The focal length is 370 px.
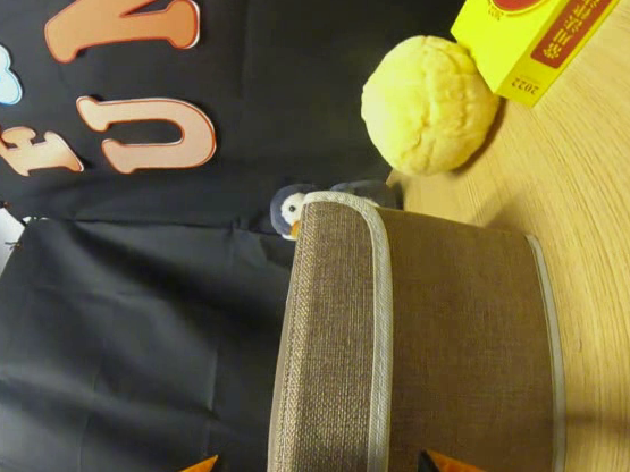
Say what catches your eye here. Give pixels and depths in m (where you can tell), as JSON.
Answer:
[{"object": "small penguin-like toy", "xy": [293, 209]}, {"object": "storage box", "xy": [460, 360], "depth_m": 0.173}, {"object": "yellow round bun-like ball", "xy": [429, 106], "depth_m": 0.299}]

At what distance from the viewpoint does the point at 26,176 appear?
35.50 inches

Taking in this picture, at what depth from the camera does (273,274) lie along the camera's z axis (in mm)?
1066

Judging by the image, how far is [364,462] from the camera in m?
0.122

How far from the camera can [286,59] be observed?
0.569 meters

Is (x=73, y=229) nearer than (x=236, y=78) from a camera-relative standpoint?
No

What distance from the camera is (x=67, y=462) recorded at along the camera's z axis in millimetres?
642

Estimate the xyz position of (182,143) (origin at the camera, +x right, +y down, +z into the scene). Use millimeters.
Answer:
(-297, -253, 792)

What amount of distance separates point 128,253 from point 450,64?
108.3 centimetres

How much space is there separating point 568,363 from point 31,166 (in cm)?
124.8

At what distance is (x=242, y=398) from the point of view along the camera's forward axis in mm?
830

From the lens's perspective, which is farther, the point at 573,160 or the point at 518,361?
the point at 573,160

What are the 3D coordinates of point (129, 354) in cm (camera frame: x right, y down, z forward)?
(-50.9, 34.5, 87.4)

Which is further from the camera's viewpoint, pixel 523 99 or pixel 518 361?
pixel 523 99

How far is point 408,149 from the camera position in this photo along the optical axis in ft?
1.102

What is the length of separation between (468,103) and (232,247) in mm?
920

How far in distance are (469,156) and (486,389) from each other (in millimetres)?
262

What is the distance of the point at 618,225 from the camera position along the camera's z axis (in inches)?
6.28
